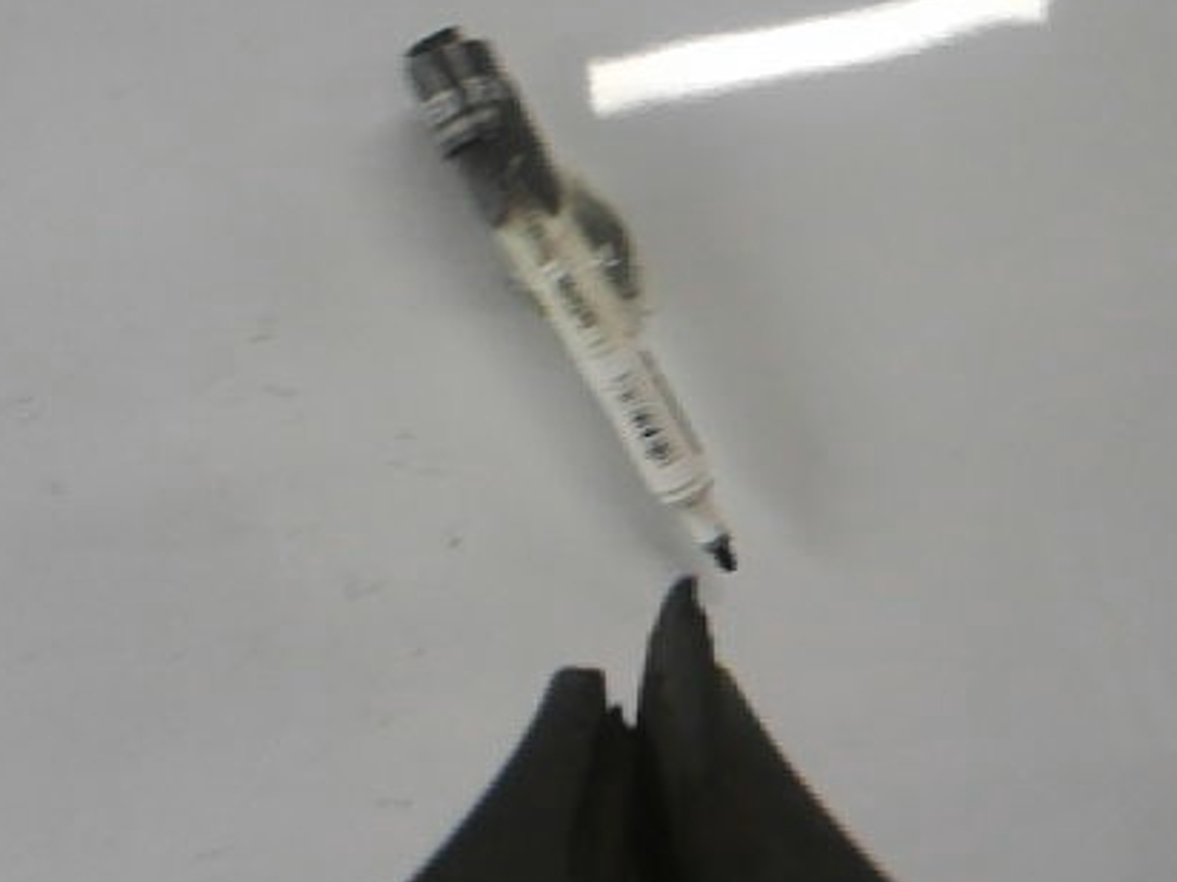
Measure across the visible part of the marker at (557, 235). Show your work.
True span ~ 11.3 cm
Edges: (430, 39), (711, 472)
Span in pixels = sqrt((711 - 430)**2 + (472 - 39)**2) = 516 px
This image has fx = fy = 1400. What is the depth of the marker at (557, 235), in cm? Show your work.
Depth = focal length * true span / span in pixels = 1400 * 11.3 / 516 = 30.7 cm
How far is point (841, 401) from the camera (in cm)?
34.1
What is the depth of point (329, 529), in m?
0.34
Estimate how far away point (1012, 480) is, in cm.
34.8
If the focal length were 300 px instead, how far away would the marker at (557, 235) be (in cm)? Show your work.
Depth = focal length * true span / span in pixels = 300 * 11.3 / 516 = 6.6 cm
